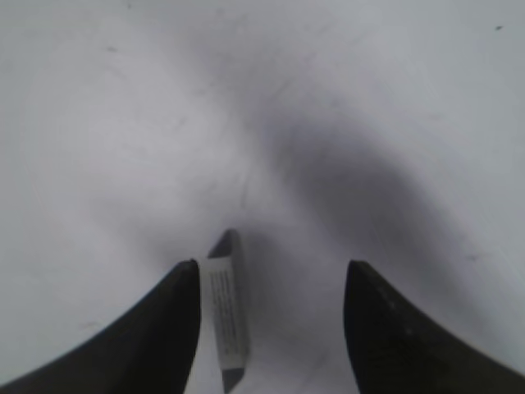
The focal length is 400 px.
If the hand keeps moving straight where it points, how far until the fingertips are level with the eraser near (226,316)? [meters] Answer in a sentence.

Moving straight along its axis, the tool tip reaches the level of the eraser near (226,316) after 0.040 m.

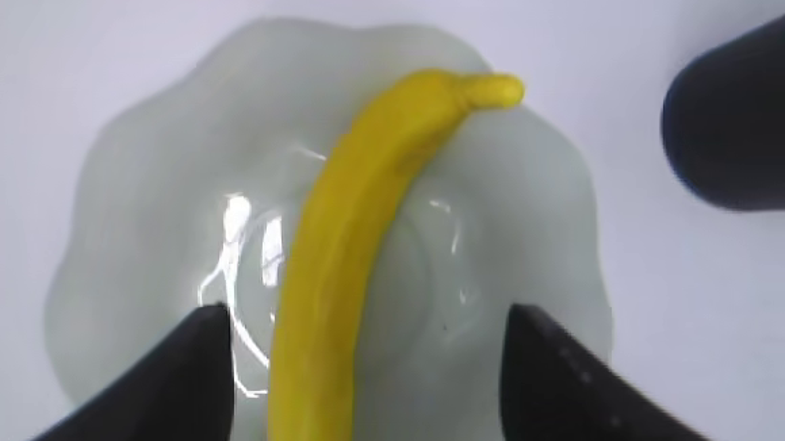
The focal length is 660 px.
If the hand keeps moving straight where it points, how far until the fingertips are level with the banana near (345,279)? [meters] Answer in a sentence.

Moving straight along its axis, the tool tip reaches the level of the banana near (345,279) after 0.148 m.

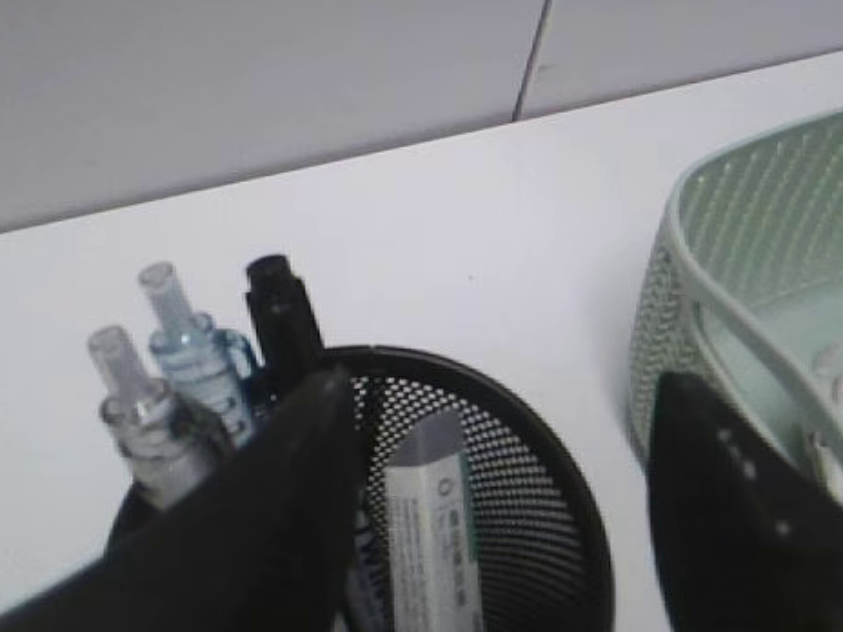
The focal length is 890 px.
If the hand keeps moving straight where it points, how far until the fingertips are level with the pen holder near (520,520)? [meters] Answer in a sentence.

Moving straight along its axis, the tool tip reaches the level of the pen holder near (520,520) after 0.036 m.

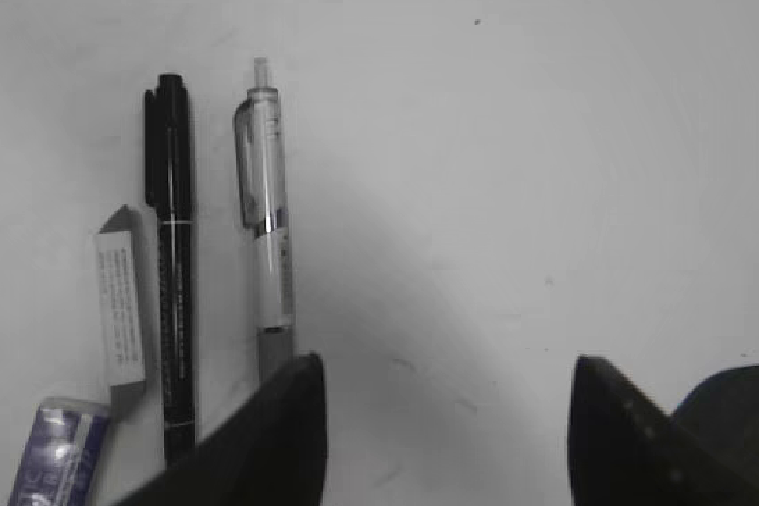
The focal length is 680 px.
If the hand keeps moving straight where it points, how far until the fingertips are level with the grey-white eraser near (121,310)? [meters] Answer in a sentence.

Moving straight along its axis, the tool tip reaches the level of the grey-white eraser near (121,310) after 0.083 m.

